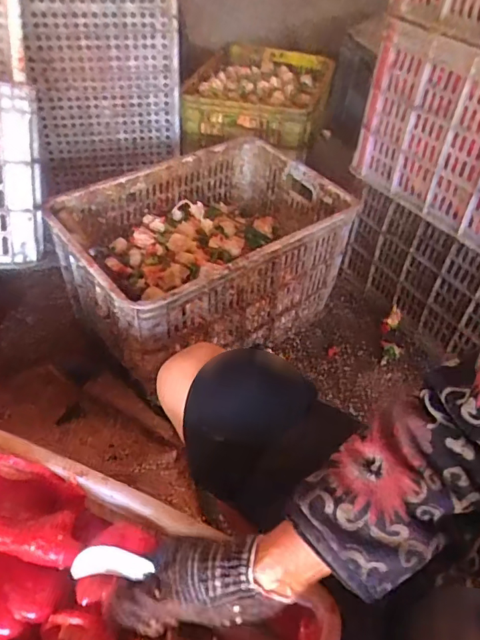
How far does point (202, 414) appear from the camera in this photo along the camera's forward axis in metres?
0.486

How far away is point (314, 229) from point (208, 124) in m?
0.556

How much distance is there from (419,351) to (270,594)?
81.3 cm

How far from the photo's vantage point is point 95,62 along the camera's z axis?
40.68 inches

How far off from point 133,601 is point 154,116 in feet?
3.522

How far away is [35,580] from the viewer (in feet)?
1.497

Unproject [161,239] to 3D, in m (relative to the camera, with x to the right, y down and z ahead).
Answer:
(-0.162, -0.168, 1.001)

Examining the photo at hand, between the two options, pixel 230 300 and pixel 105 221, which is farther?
pixel 105 221

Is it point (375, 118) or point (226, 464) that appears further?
point (375, 118)

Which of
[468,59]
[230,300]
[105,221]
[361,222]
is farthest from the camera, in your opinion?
[361,222]

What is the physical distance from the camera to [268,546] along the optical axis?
1.170 feet

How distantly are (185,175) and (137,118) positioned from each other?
0.238 m

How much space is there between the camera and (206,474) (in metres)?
0.492

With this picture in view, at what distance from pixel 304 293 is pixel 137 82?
1.990 ft

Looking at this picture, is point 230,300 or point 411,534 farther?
point 230,300

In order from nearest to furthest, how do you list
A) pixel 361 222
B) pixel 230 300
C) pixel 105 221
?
pixel 230 300 → pixel 105 221 → pixel 361 222

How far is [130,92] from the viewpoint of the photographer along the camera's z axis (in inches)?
43.50

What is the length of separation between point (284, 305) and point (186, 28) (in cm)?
114.8

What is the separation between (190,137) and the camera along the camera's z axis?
1287 millimetres

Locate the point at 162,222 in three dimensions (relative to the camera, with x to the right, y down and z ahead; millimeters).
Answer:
(-165, -207, 1024)

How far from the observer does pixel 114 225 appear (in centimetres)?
101.0

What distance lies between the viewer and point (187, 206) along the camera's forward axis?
42.98 inches

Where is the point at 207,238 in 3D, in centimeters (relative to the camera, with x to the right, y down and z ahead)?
(-7.1, -17.6, 103.8)
